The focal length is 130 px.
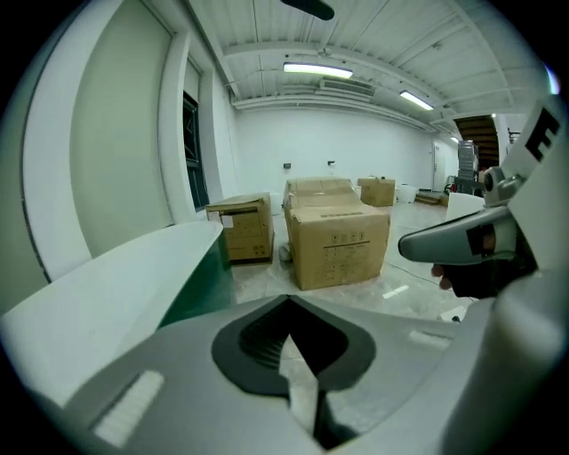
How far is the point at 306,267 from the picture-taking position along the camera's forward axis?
725 millimetres

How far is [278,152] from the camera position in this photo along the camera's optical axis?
109.40 inches

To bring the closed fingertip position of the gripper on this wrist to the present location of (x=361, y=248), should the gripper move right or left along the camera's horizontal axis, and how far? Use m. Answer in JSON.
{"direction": "right", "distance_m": 0.421}

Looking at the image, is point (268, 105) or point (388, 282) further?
point (268, 105)

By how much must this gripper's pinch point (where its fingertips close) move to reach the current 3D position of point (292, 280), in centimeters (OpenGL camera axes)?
(4.1, -30.1, -79.0)

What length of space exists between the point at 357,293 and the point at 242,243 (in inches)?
34.93

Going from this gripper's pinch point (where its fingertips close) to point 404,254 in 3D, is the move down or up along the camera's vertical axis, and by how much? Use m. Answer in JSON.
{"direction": "up", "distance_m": 0.027}

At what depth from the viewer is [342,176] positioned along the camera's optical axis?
304.5 cm

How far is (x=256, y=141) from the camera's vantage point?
2.65 metres

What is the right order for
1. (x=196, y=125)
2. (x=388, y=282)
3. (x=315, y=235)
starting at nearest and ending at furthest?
(x=315, y=235) → (x=388, y=282) → (x=196, y=125)

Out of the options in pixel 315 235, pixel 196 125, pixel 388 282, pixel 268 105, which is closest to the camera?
pixel 315 235

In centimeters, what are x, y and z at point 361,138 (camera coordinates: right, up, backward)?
(191.0, 229.1, -271.7)

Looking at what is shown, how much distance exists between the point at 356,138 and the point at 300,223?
348.4 cm

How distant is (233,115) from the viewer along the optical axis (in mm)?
2180

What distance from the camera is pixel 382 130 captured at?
2.63m

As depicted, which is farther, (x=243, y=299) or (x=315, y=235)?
(x=243, y=299)

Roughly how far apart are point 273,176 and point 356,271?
8.951 ft

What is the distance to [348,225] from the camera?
2.117 ft

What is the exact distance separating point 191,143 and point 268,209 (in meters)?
1.50

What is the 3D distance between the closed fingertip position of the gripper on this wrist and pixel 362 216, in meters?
0.68

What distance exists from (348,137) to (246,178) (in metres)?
2.63

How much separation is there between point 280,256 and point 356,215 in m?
0.71

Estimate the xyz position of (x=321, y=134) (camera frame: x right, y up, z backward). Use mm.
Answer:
(844, 2209, -2688)

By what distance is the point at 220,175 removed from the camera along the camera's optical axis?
1.65 metres

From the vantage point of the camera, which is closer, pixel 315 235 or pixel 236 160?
pixel 315 235

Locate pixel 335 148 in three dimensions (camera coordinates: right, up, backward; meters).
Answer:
(1.205, 1.927, -2.813)

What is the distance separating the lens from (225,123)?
70.01 inches
